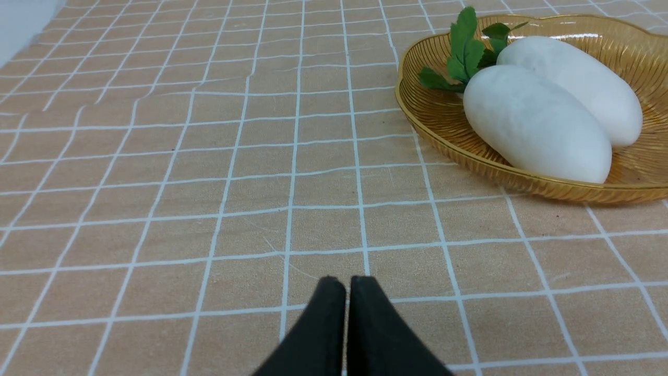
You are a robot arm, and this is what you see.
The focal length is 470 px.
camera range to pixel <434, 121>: 378 mm
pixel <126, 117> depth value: 423 mm
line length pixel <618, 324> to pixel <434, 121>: 197 mm
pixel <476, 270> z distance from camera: 270 mm
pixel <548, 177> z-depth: 273 mm
